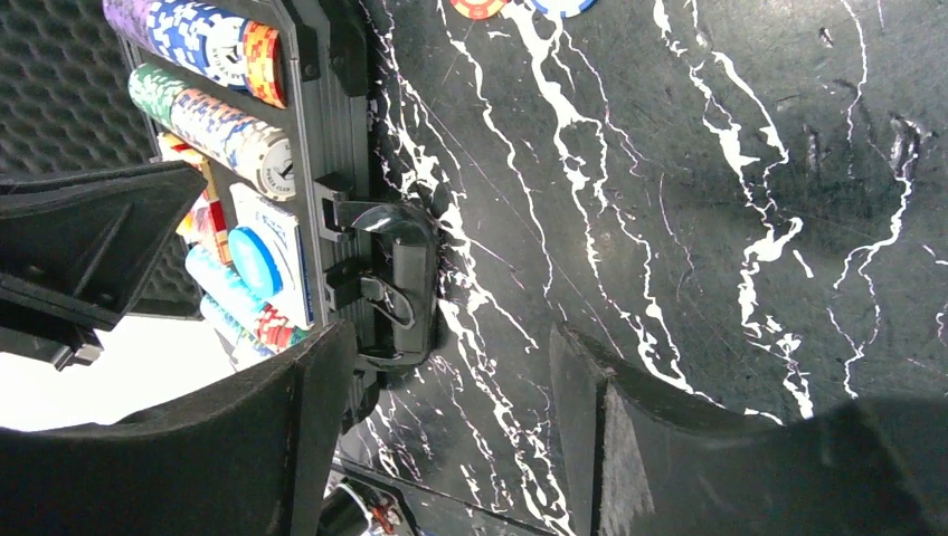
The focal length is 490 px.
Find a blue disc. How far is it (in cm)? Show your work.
Position in the image: (255, 262)
Edges: (233, 229), (274, 294)
Span in pixels = sqrt((274 - 233)**2 + (294 - 229)**2) = 77 px
Real span ~ 4.9 cm
Distance from the camera = focal length * real span / span in pixels = 490 * 4.9 / 77 = 31.2 cm
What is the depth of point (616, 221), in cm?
21.3
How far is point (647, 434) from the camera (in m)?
0.07
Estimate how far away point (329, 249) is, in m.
0.30
